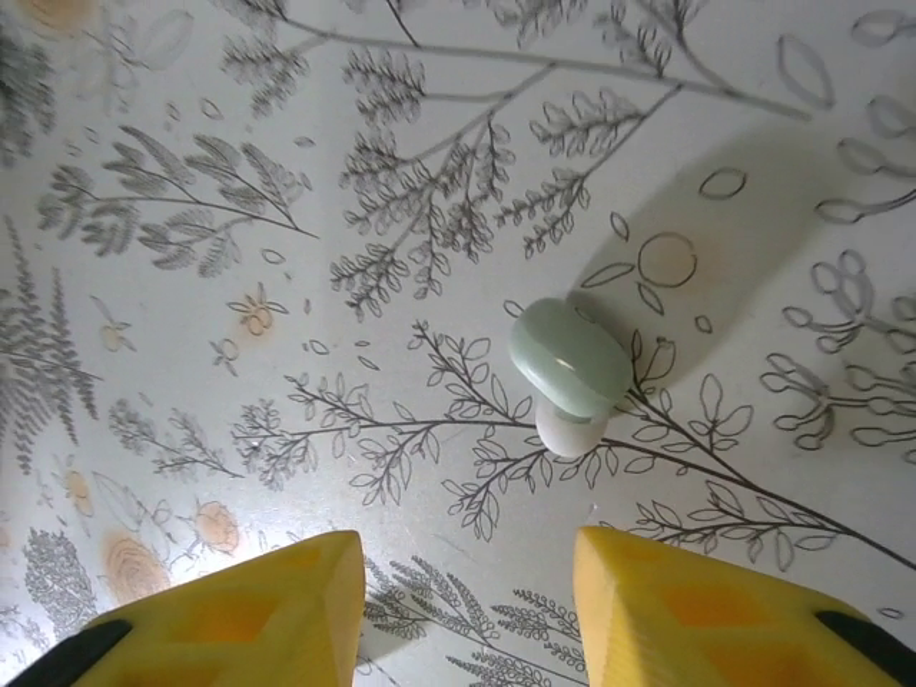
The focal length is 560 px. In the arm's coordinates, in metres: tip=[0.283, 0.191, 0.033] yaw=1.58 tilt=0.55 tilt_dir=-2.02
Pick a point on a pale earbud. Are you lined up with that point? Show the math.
Pale earbud: pixel (577, 365)
Where the gripper would land: (521, 498)
Gap right in the image ≈ 0.013 m
Gap up in the image ≈ 0.031 m
Image right, in the arm's axes = (cos(yaw), sin(yaw)) = (cos(1.58), sin(1.58)) = (-0.009, 1.000)
Image up, in the arm's axes = (-sin(yaw), cos(yaw)) = (-1.000, -0.009)
Move = gap right × image right + gap up × image up = 0.013 × (-0.009, 1.000) + 0.031 × (-1.000, -0.009) = (-0.031, 0.013) m
Target = tip + move = (0.283, 0.191) + (-0.031, 0.013) = (0.252, 0.204) m
Length of the move = √((-0.031)² + 0.013²) = 0.034 m
Lined up (within 0.02 m)? 0.034 ≥ 0.02, so no
